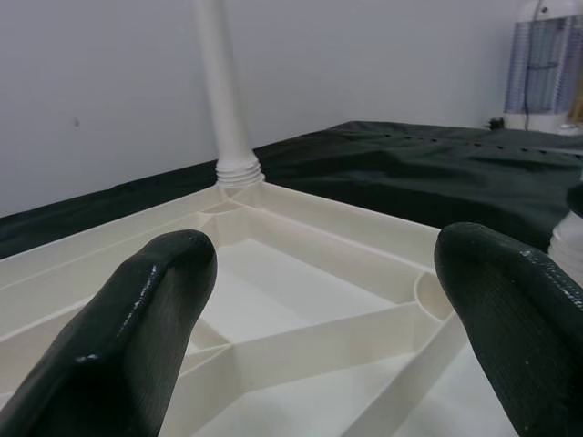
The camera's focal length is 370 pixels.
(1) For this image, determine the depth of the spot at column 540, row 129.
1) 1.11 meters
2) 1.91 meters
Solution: 1
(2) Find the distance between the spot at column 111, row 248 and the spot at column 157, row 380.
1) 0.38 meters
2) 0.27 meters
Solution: 2
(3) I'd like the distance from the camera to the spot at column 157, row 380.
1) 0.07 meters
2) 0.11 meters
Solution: 1
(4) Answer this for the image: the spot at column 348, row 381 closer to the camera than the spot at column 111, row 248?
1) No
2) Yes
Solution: 2
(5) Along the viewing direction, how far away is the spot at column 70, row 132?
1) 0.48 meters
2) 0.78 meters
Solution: 1
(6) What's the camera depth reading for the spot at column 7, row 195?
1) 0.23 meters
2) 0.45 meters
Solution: 2
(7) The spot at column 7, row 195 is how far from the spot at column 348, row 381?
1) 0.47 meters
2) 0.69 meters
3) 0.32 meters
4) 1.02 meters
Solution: 1
